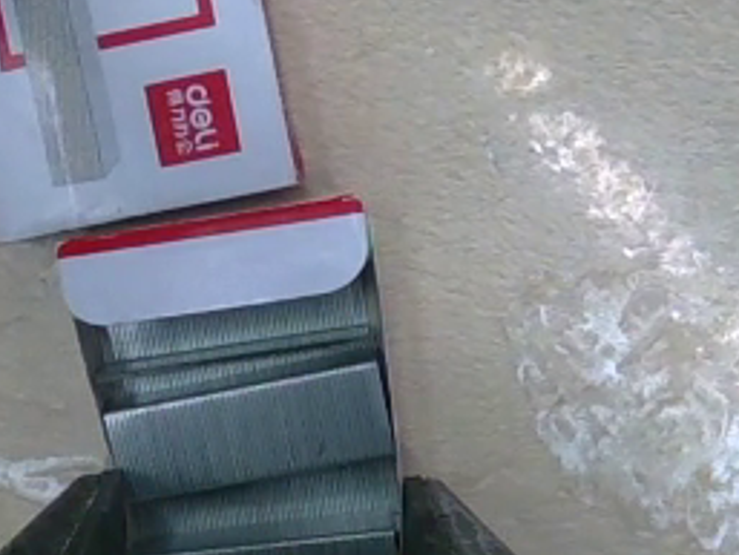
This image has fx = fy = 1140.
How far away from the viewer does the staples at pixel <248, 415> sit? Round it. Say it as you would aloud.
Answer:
Fourteen centimetres.
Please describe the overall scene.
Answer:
An open box with a red-edged white flap reveals rows of metal staples, and dark gripper fingers are visible on either side of it at the bottom of the view. Part of a white and red box bearing a deli logo lies at the upper left. Both rest on a beige surface with whitish, shiny patches on the right.
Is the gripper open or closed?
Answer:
The gripper is open, with its fingers apart on either side of the box.
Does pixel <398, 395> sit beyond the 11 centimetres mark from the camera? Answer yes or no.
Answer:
Yes.
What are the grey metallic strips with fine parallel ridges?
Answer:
They are strips of staples.
